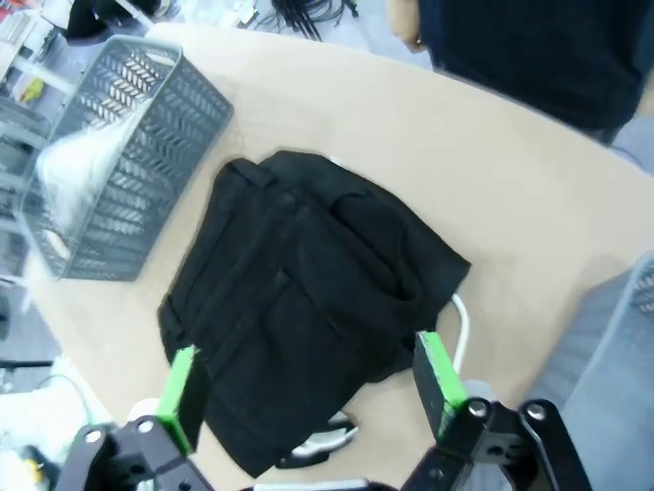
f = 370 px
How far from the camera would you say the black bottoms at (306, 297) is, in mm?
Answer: Close to 278 millimeters.
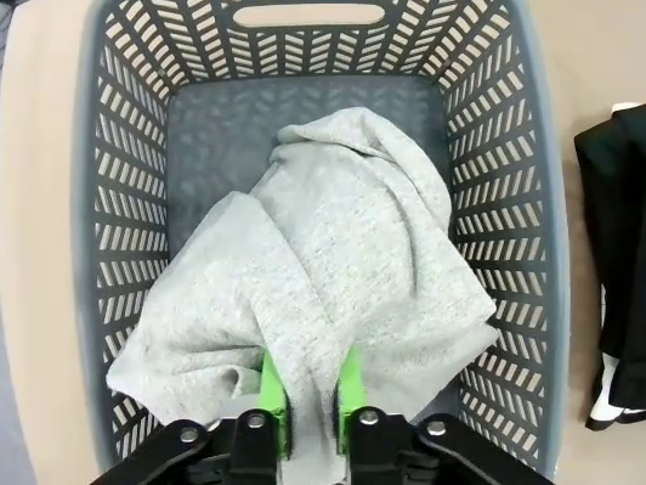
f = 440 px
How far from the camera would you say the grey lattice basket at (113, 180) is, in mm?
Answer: Close to 204 millimeters.
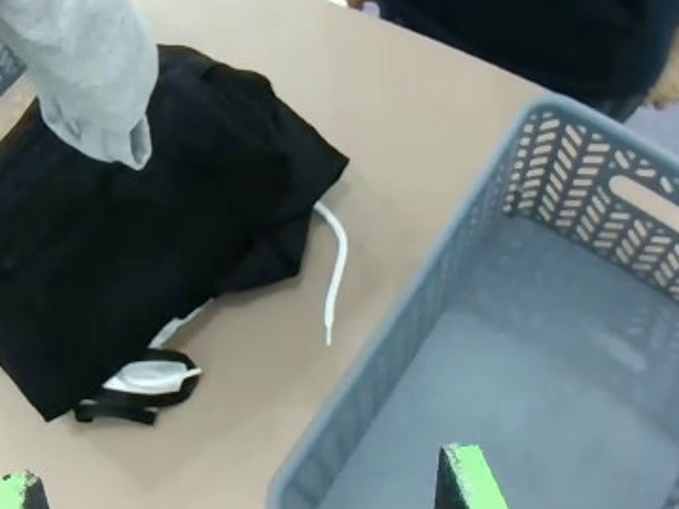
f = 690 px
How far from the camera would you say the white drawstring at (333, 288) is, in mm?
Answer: Close to 487 millimeters.
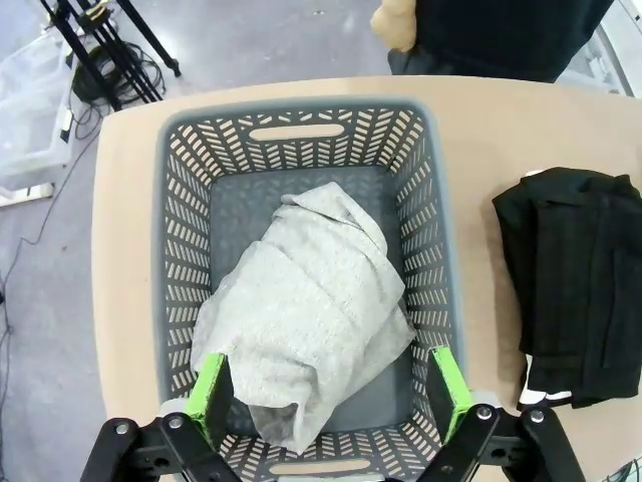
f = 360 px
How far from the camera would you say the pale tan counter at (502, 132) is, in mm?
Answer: Close to 408 millimeters.
